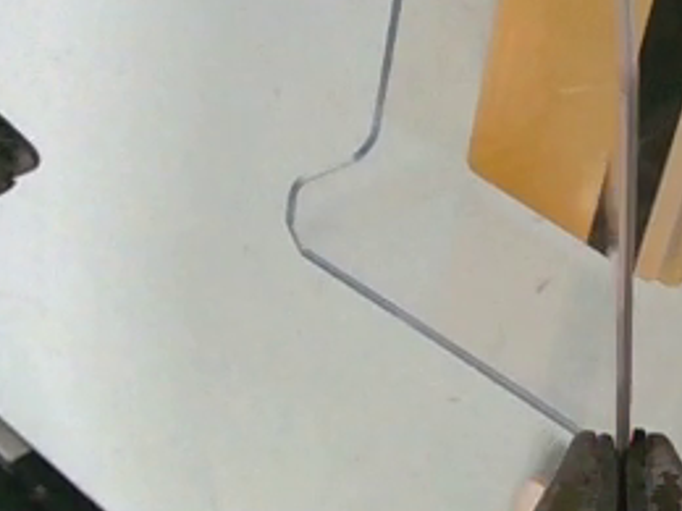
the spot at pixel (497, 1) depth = 25 centimeters
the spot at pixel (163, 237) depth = 38 centimeters
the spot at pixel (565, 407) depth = 28 centimeters
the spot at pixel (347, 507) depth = 36 centimeters
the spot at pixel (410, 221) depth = 30 centimeters
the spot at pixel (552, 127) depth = 24 centimeters
